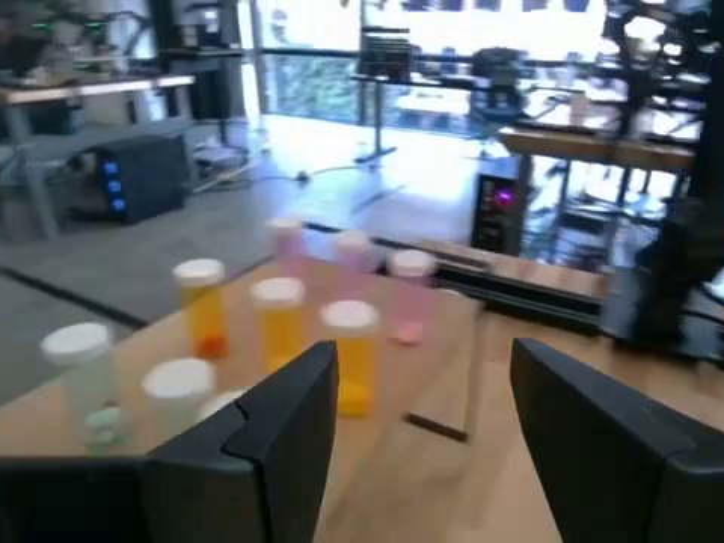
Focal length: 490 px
If a crop box centered on the white cap located at (70, 347) were slid until it was centered on the small bottle located at (349, 317), would it slide right or left?
Answer: Right.
If a detector's box slid from the white cap located at (70, 347) onto the small bottle located at (349, 317) by mistake, did it slide left or right?
Answer: Right.
